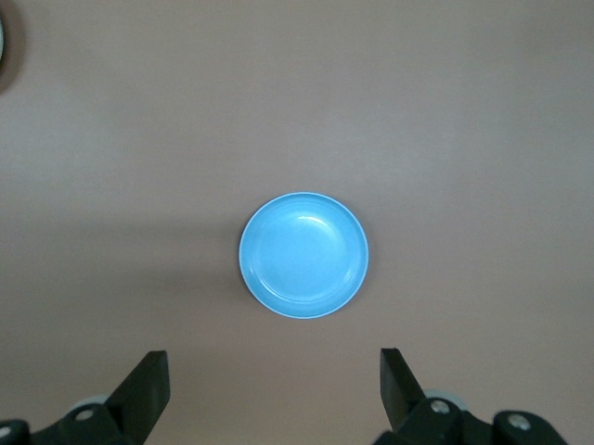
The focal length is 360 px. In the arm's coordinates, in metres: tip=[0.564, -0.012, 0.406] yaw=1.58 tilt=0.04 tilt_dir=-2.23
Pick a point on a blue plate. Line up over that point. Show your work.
Blue plate: pixel (303, 250)
Going straight down, the gripper lands at: (298, 238)
Offset right in the image: about 0.009 m
Offset up in the image: about -0.019 m
Image right, in the arm's axes = (cos(yaw), sin(yaw)) = (cos(1.58), sin(1.58)) = (-0.009, 1.000)
Image up, in the arm's axes = (-sin(yaw), cos(yaw)) = (-1.000, -0.009)
Move = offset right * image right + offset up * image up = 0.009 * (-0.009, 1.000) + (-0.019) * (-1.000, -0.009) = (0.019, 0.009) m
Goal = tip + move = (0.564, -0.012) + (0.019, 0.009) = (0.583, -0.003) m
Distance to move = sqrt(0.019^2 + 0.009^2) = 0.021 m
Lined up already (within 0.02 m)? 0.021 >= 0.02, so no
